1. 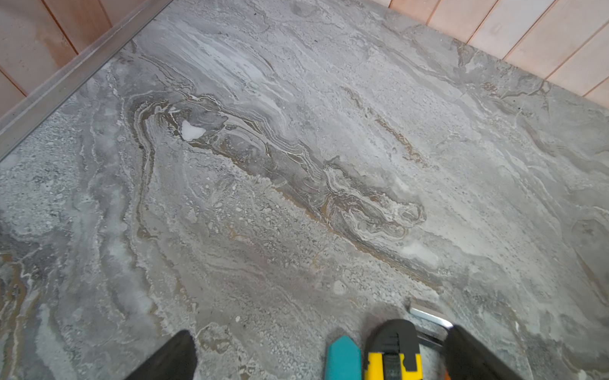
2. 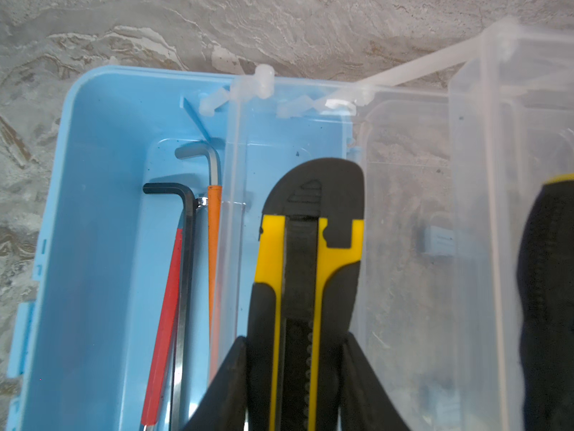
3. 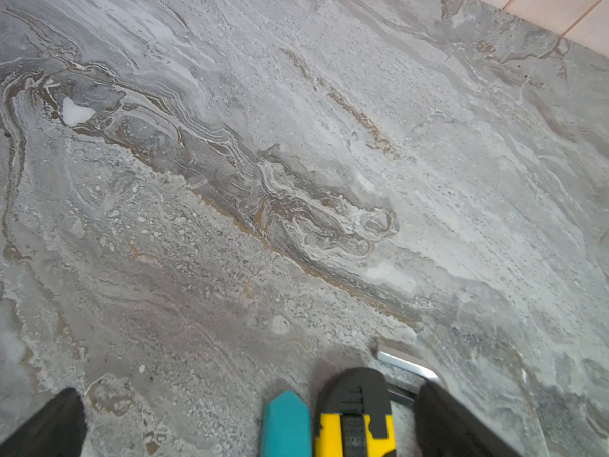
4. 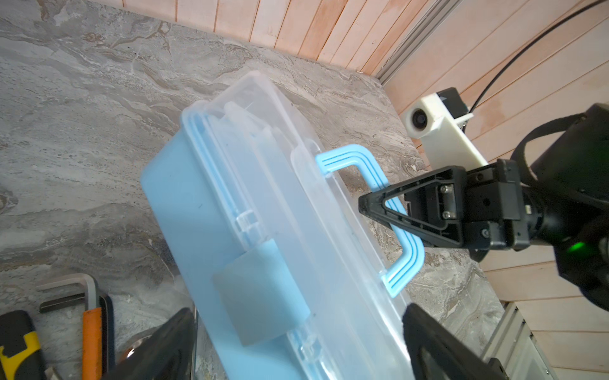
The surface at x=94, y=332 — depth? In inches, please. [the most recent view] 7.1
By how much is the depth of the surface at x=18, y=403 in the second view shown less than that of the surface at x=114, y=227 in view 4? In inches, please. 4.4
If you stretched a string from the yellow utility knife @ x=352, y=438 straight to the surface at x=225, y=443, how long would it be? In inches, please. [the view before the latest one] 2.5
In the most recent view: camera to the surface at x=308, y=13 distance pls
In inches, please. 19.1
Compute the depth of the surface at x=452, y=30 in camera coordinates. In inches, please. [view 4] 23.3
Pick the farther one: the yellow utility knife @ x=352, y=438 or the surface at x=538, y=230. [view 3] surface at x=538, y=230
